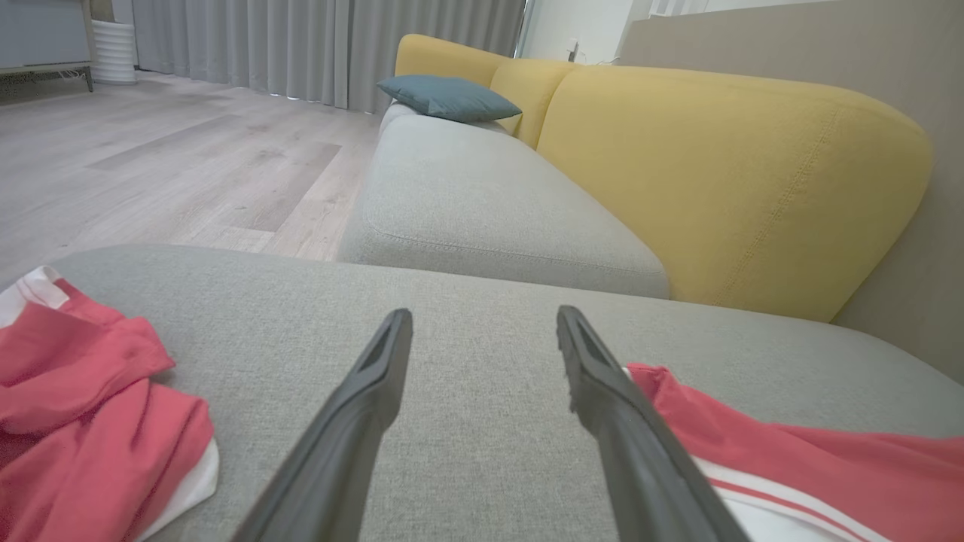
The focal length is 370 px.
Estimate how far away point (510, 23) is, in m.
3.11
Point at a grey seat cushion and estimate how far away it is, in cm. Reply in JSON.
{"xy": [266, 321], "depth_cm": 25.6}
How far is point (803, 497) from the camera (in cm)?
19.2
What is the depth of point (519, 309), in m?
0.34
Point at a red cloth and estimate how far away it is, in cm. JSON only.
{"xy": [105, 437], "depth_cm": 13.6}
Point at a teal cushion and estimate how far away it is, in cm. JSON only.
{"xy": [449, 98], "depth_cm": 147.0}
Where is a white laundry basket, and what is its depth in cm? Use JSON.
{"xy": [111, 70], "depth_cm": 219.2}
